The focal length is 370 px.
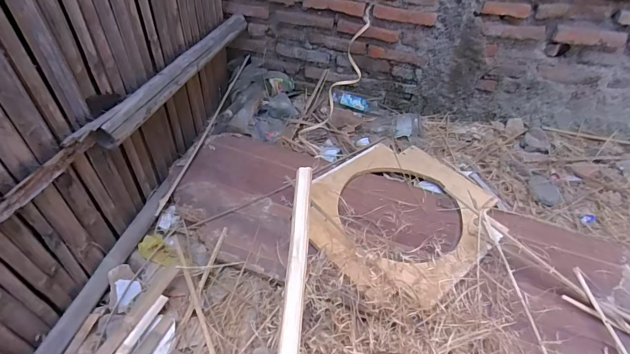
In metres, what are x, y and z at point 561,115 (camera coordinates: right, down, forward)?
(0.865, -0.215, 1.300)

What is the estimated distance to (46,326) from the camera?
0.728 meters

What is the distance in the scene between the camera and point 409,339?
2.271 ft

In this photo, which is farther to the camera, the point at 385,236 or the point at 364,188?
the point at 364,188

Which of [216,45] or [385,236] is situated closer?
[385,236]

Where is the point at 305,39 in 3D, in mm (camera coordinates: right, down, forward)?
(-34, -491, 1325)

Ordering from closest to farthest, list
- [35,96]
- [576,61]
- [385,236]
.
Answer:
[35,96] < [385,236] < [576,61]

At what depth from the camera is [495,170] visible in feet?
3.720

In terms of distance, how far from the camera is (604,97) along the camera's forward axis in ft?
4.056

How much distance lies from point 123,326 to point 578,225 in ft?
3.727

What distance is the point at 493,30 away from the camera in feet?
3.792

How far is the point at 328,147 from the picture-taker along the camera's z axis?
121.8 cm

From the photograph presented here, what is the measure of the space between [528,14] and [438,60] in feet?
0.911

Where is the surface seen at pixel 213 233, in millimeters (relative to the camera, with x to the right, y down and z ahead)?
(-254, 143, 927)

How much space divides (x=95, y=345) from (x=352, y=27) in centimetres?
112.0

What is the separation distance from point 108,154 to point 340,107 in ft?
2.636

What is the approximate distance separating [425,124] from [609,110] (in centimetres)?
61.9

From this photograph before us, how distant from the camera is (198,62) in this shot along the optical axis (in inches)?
39.98

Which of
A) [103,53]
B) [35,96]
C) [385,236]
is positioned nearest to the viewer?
[35,96]

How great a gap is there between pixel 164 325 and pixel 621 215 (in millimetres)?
1228

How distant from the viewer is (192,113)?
117.9cm

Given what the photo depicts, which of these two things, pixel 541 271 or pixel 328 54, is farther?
pixel 328 54

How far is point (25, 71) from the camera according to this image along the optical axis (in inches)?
24.25
